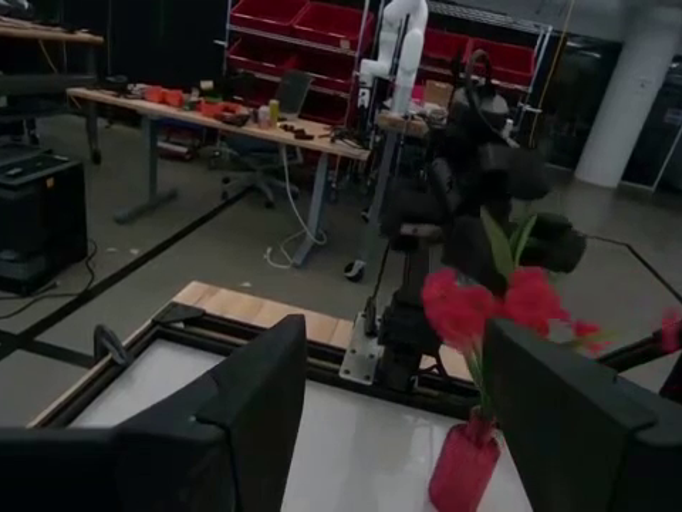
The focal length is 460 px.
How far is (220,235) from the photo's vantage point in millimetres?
3184

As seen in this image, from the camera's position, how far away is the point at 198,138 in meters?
4.916

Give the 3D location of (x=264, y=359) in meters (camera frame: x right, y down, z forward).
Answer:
(-0.013, 0.018, 0.081)

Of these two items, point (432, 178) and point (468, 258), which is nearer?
point (468, 258)

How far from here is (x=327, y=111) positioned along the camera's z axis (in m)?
3.835

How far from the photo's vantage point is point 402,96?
2548mm

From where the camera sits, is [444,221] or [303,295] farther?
[303,295]

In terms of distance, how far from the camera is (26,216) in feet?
6.956

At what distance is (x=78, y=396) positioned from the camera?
1.869 ft

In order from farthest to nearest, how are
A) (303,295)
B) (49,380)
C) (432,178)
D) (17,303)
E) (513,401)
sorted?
(303,295) > (17,303) > (49,380) > (432,178) > (513,401)

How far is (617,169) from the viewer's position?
18.482 feet

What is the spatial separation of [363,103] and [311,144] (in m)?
0.378

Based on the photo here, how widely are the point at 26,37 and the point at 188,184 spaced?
145.7 cm

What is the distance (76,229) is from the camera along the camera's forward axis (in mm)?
2464

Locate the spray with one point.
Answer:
(490, 302)

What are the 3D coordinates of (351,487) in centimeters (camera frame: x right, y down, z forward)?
(1.3, 26.6, 52.5)

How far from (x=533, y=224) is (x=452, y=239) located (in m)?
0.085

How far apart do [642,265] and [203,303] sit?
14.307 ft

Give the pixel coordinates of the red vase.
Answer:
(478, 418)
